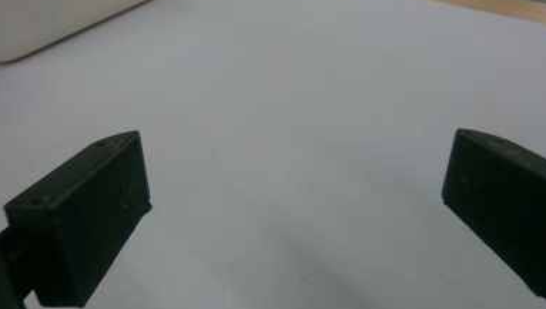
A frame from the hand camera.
How far away from the viewer does the spot at (342, 130) sit? Use a full sentence.
The depth of the spot at (342, 130) is 218 mm.
How far away from the viewer does the spot at (171, 87) sit? Use a full sentence.
The depth of the spot at (171, 87) is 269 mm.
How far away from the viewer does the spot at (91, 279) sit? Use a full sentence.
The depth of the spot at (91, 279) is 65 mm.
